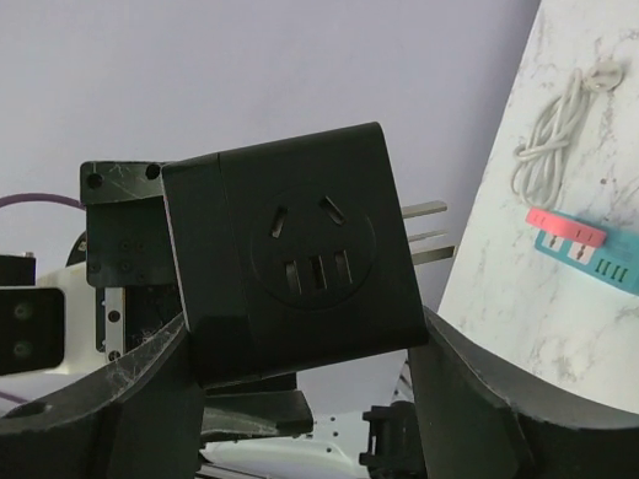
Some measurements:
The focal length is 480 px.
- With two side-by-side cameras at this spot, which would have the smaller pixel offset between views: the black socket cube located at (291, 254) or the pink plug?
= the pink plug
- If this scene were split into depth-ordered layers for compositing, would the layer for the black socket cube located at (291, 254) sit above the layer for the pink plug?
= yes
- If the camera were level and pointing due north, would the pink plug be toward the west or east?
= east
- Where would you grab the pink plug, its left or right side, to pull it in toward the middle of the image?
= left
